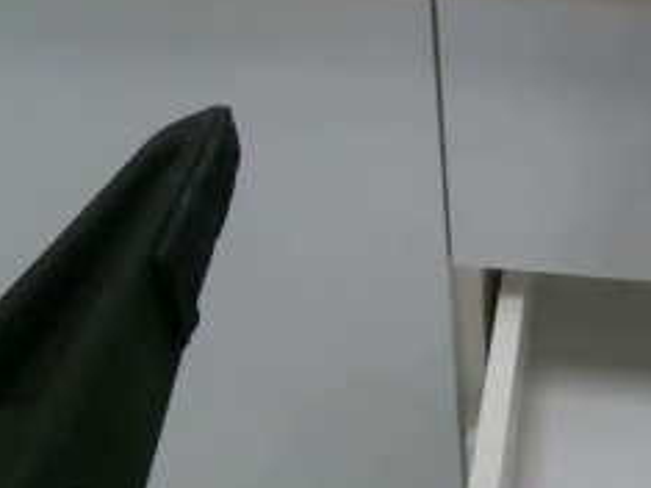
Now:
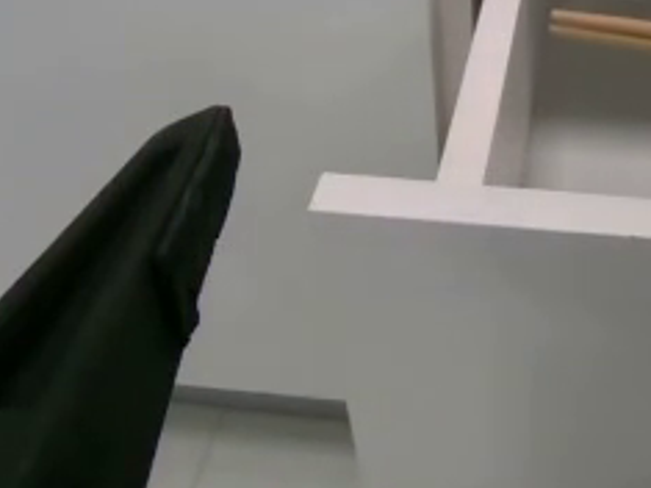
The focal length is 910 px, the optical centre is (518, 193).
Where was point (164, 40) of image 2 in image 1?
[255, 333]
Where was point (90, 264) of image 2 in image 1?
on the gripper
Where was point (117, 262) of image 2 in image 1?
on the gripper
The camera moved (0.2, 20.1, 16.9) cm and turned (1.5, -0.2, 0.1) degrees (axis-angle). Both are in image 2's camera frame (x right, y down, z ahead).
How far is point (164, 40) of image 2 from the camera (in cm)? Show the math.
In image 1: (255, 333)
Lens distortion: small
Corrected for the turn = (255, 333) rotated by (-1.5, 0.2, -0.1) degrees = (258, 358)
Parallax in y = 358 − 40 = 318 px
Pixels from centre = 358 − 193 = 165 px
Depth = (focal length × move down − pixels from centre × move ahead) / parallax = (910 × 20.1 − 165 × 16.9) / 318 = (18291 − 2788.5) / 318 = 15502.5 / 318 = 48.8 cm
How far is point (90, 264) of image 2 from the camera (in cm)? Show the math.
In image 1: it moves with the camera, so can't triangulate
Depth by eye ≈ 9.7 cm
